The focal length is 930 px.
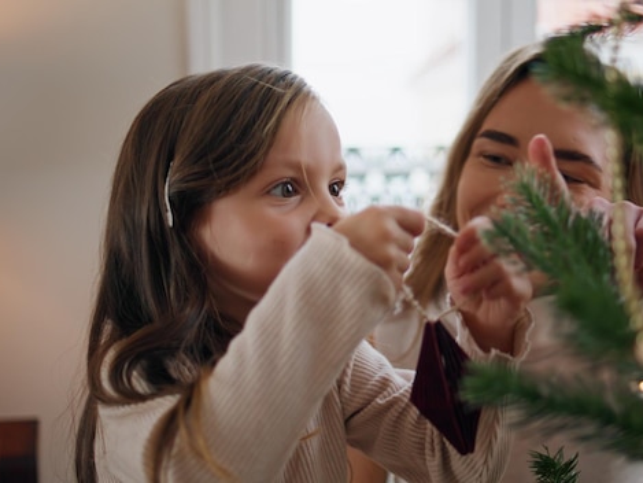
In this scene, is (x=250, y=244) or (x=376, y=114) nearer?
(x=250, y=244)

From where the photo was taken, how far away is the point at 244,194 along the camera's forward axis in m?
0.92

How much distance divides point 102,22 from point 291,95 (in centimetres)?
109

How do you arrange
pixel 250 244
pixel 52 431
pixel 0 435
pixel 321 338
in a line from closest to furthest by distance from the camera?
pixel 321 338
pixel 250 244
pixel 0 435
pixel 52 431

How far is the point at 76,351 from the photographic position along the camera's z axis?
6.57 ft

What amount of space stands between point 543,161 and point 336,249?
20 cm

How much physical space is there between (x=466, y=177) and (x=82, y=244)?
1.03 meters

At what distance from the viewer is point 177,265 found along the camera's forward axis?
3.09 feet

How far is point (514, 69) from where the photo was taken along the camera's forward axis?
4.02 feet

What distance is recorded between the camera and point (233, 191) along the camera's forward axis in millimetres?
927

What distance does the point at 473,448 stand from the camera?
31.8 inches

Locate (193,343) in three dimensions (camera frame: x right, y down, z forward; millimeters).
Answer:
(-123, 99, 902)

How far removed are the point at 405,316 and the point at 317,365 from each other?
693 mm

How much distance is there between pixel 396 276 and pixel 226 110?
1.09ft

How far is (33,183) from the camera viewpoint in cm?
194

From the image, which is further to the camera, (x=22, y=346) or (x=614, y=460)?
(x=22, y=346)

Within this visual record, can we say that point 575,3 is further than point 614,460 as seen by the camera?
Yes

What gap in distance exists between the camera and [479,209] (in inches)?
46.4

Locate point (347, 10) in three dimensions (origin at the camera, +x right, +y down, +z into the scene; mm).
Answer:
(61, -544, 2183)

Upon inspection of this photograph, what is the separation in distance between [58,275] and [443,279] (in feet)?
3.12

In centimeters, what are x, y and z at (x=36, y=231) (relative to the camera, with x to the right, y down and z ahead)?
(-59, -2, 196)

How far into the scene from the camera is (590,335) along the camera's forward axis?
40 centimetres

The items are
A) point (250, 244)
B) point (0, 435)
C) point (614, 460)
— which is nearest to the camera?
point (250, 244)
